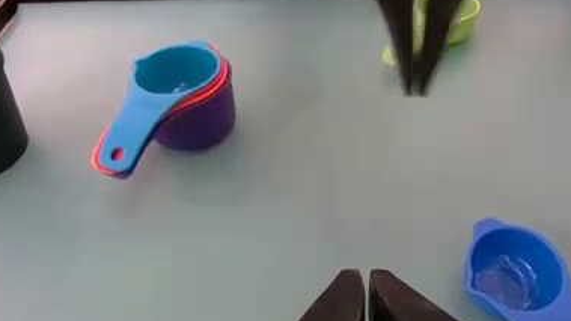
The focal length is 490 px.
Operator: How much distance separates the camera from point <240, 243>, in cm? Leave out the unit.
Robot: 35.5
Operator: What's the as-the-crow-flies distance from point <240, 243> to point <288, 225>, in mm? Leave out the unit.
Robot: 38
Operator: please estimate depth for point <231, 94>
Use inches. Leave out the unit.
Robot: 16.7
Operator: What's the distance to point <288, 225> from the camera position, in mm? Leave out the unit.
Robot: 362
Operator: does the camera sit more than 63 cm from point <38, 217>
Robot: no
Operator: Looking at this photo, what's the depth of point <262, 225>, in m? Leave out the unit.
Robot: 0.364
